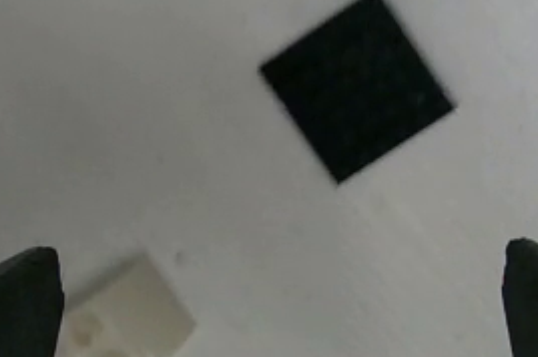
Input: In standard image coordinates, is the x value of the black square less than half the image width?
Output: No.
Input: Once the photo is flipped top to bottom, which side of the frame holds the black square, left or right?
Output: Right.
